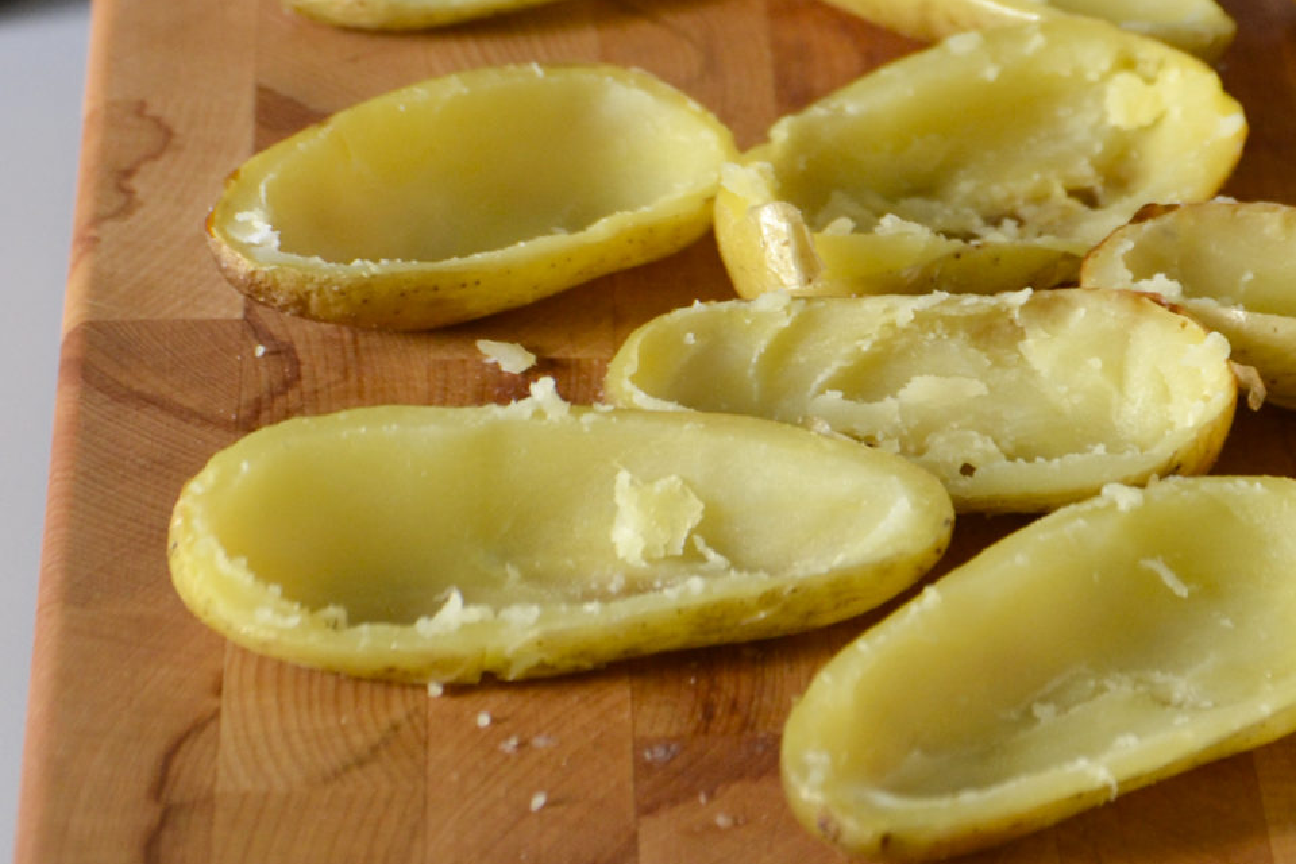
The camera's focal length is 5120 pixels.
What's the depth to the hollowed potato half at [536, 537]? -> about 823 millimetres
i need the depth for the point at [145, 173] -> about 918 millimetres
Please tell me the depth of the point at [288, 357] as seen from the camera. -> about 867 millimetres
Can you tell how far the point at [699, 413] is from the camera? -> about 832 millimetres
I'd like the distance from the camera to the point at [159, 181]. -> about 916 millimetres
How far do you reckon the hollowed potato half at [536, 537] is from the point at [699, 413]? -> about 33 millimetres
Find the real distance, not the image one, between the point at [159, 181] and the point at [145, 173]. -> about 4 millimetres
